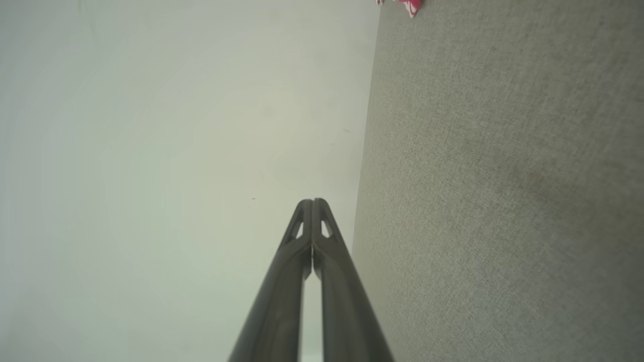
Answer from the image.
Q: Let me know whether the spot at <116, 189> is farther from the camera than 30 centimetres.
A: Yes
